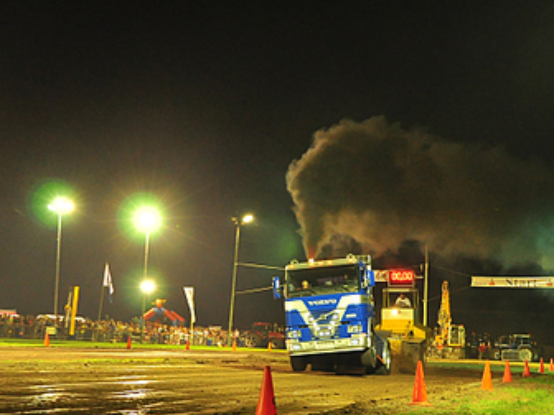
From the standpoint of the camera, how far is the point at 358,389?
18750 mm

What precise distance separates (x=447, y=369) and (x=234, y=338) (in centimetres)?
2390

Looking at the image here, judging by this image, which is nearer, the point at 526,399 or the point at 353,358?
the point at 526,399

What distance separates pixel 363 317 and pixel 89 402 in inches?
506

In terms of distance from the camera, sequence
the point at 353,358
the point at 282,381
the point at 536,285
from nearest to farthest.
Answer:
the point at 282,381, the point at 353,358, the point at 536,285

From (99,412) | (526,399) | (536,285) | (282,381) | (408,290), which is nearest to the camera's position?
(99,412)

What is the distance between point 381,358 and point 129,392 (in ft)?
45.2

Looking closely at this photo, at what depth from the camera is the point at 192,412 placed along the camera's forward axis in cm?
1172

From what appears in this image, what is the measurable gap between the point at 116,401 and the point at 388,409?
16.7ft

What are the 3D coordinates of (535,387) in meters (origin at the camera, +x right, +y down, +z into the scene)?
(7.72, 5.44, 21.63)

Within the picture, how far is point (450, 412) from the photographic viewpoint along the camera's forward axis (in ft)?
42.7

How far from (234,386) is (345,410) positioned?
201 inches

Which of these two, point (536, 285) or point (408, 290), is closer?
point (408, 290)

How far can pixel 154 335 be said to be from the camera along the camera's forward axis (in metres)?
56.8

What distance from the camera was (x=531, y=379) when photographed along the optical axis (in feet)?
91.9

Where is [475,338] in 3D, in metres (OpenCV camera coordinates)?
(20.56, 13.68, 74.72)

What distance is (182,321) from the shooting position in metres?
72.9

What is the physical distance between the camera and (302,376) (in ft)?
78.3

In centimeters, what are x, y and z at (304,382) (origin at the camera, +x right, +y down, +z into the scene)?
(78, 510, 2047)

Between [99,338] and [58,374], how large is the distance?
3589 centimetres

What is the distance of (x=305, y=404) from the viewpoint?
14.2 metres

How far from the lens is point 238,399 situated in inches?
558

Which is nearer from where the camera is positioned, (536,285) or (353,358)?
(353,358)
